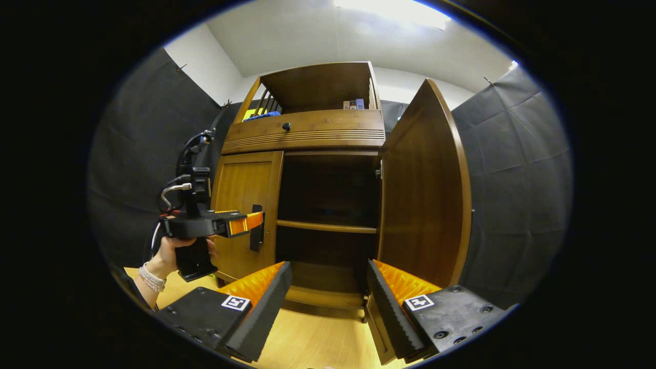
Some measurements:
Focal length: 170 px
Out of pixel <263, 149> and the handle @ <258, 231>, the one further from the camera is pixel <263, 149>.
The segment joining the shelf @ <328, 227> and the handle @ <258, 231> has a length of 7 inches.
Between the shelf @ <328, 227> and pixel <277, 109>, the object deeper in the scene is pixel <277, 109>.
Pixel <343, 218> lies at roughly 29 inches from the camera.
